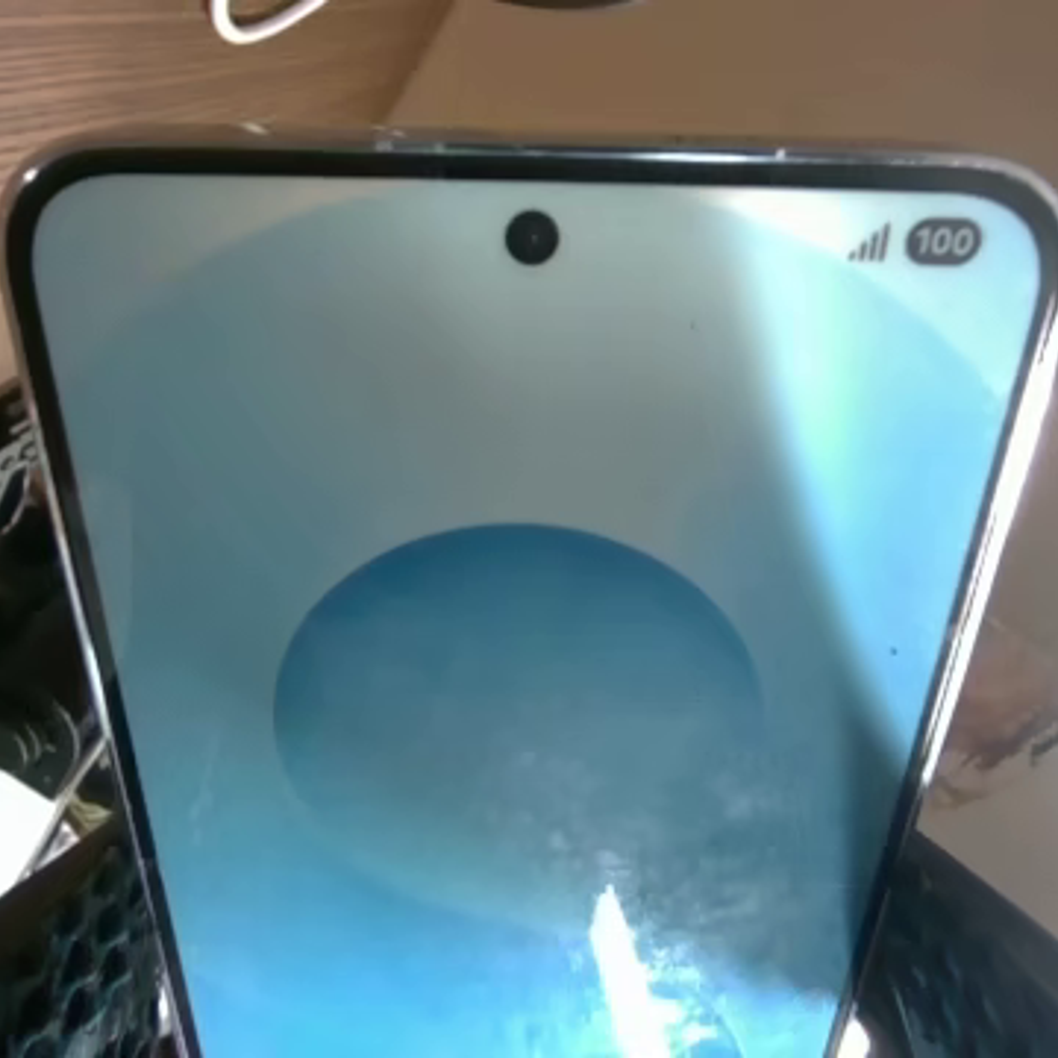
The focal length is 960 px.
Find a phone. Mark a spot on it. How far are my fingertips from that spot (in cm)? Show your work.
Where the fingertips would meet: at (503, 869), depth ≈ 9.5 cm
Phone: at (542, 427), depth ≈ 6.7 cm
Forward = object depth - fingertip depth = 6.7 - 9.5 = -2.8 cm
Right of the fingertips ≈ 0.3 cm
Down from the fingertips ≈ -4.1 cm
Distance = √(forward² + right² + down²) = √((-2.8)² + 0.3² + (-4.1)²) = 5.0 cm
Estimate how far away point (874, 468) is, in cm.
6.8
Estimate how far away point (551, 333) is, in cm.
6.4
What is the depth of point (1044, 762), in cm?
266.5
